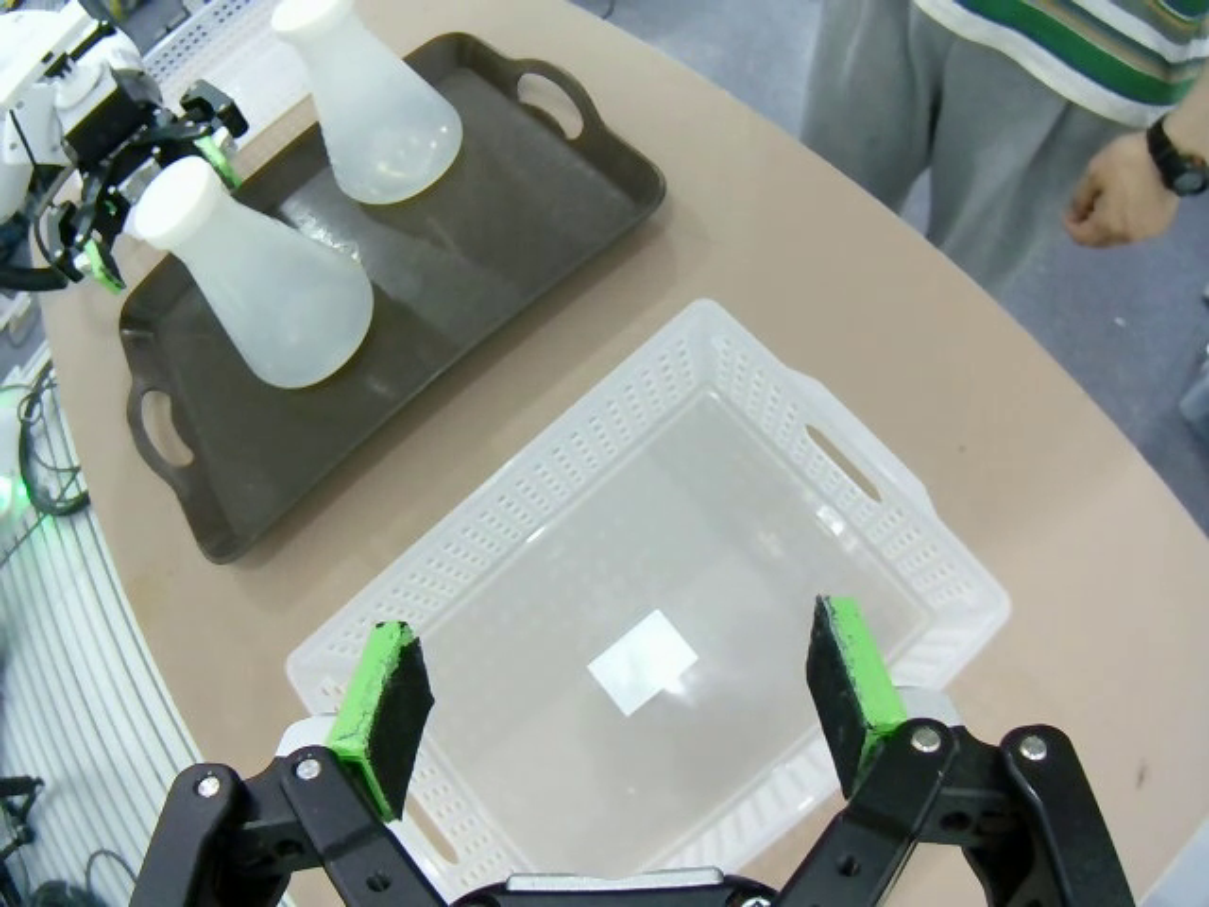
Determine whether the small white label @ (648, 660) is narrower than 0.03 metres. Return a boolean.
False
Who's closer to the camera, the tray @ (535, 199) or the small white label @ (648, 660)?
Looking at the tray @ (535, 199) and the small white label @ (648, 660), the camera sits closer to the small white label.
